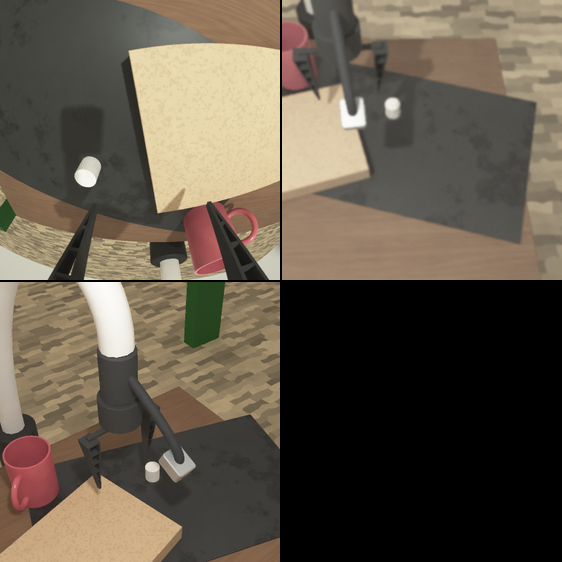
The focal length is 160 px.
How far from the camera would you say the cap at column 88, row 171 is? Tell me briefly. 6.4 inches.
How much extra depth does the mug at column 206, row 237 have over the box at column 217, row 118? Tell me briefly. Looks like 1.6 inches.
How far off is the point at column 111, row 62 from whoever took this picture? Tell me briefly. Estimated at 5.5 inches.
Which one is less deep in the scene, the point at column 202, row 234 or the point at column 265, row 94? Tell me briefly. That's the point at column 265, row 94.
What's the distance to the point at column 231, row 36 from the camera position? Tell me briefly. Roughly 4.9 inches.
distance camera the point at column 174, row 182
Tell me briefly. Estimated at 6.4 inches.
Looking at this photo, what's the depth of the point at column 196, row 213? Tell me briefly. It's about 8.5 inches away.
